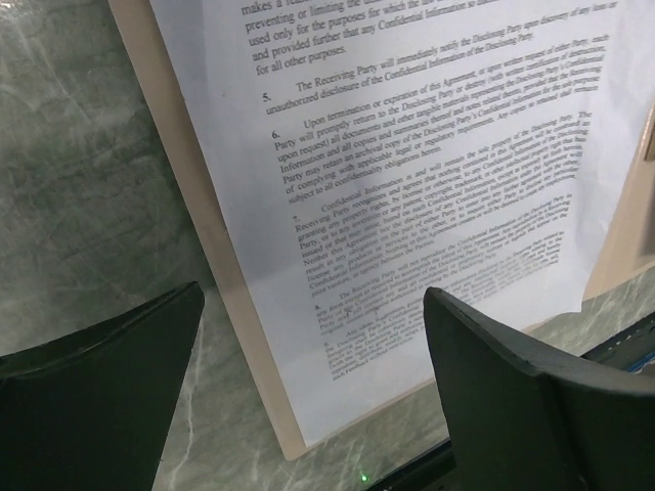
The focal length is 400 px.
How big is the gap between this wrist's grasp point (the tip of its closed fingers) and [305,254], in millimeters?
27

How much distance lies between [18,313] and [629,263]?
37.7 cm

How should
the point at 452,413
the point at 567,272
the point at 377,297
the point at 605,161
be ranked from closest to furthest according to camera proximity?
the point at 452,413, the point at 377,297, the point at 605,161, the point at 567,272

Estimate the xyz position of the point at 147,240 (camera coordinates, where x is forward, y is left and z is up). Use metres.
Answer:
(0.140, 0.063, 0.003)

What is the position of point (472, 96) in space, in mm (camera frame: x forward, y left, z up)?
(171, -63, 65)

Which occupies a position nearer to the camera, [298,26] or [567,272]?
[298,26]

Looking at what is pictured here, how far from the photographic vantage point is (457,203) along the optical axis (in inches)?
7.69

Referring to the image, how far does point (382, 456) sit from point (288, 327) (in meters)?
0.155

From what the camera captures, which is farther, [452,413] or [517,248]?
[517,248]

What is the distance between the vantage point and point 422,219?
7.50 inches

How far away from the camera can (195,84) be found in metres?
0.124

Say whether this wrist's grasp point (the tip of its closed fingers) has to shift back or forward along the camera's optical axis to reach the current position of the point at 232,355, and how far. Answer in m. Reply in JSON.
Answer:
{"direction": "forward", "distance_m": 0.031}

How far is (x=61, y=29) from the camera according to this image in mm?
105

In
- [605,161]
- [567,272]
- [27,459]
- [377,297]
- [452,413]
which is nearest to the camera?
[27,459]

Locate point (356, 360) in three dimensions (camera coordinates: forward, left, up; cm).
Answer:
(21.8, -1.7, -6.1)

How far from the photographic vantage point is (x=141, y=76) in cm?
11.7

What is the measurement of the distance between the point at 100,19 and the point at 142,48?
1.2 centimetres

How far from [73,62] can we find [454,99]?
0.451ft

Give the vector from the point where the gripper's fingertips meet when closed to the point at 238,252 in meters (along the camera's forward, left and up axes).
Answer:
(0.008, 0.028, 0.016)

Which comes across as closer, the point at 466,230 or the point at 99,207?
the point at 99,207

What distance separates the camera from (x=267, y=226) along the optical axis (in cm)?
15.8

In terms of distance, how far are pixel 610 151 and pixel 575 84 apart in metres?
0.061

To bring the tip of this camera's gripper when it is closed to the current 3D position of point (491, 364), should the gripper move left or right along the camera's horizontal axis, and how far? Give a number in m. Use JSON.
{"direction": "right", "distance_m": 0.043}

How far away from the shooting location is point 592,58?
0.622 ft

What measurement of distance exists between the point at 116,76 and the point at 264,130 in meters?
0.047

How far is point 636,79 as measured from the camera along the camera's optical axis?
0.209m

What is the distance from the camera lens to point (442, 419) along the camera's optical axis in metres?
0.291
